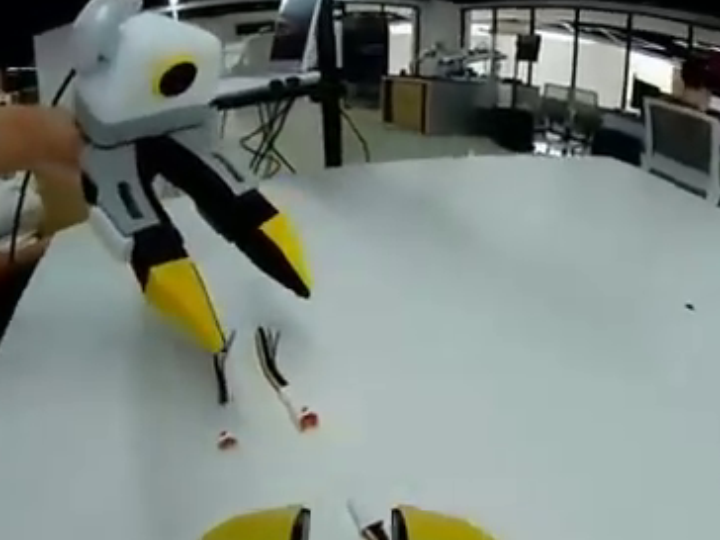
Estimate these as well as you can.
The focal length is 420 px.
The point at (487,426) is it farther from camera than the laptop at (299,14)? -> nope
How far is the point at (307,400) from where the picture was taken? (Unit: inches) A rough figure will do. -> 9 inches
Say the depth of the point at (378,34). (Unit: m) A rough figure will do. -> 5.62 metres
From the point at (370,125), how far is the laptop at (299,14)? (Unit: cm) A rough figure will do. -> 502 centimetres
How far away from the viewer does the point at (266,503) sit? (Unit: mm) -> 163 millimetres
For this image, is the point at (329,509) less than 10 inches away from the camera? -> yep
